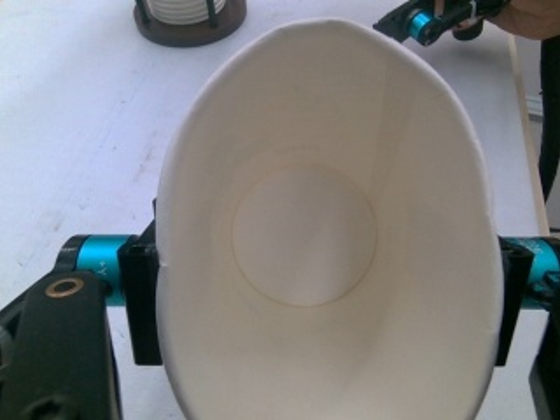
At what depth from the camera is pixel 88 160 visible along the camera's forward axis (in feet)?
0.884

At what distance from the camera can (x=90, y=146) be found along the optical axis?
10.91 inches

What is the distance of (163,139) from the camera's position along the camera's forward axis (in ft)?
0.918

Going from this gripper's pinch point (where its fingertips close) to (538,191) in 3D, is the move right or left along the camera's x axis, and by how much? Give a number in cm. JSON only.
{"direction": "right", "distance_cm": 16.3}

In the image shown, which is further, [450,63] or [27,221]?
[450,63]

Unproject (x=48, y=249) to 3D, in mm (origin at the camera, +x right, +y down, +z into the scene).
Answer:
(-143, 24, 231)

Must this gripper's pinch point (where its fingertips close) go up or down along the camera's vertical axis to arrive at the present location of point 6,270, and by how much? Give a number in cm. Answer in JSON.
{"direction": "down", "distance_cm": 2.9}

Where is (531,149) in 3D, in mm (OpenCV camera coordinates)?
(181, -43, 275)

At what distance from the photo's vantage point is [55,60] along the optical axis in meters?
0.334

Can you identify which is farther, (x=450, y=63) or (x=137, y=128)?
(x=450, y=63)

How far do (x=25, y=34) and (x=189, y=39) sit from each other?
0.167 meters

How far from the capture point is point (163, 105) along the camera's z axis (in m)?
0.300

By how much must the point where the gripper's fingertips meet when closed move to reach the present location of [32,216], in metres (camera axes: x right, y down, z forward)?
(-0.170, -0.003, 0.130)

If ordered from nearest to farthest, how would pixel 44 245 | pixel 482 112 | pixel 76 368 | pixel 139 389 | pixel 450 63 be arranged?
pixel 76 368, pixel 139 389, pixel 44 245, pixel 482 112, pixel 450 63

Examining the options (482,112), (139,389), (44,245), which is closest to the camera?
(139,389)

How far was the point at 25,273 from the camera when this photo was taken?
222mm

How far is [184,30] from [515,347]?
341mm

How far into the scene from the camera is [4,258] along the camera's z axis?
228mm

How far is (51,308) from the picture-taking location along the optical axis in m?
0.061

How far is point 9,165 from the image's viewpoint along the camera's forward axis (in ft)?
0.878

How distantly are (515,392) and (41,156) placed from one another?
12.91 inches

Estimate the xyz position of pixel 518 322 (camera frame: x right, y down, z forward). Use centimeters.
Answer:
(12.9, 6.1, 20.6)

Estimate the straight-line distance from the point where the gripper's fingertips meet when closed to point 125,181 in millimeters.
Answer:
187

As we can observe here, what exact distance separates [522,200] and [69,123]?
33.0 centimetres

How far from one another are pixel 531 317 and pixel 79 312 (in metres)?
0.227

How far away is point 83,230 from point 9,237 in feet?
0.154
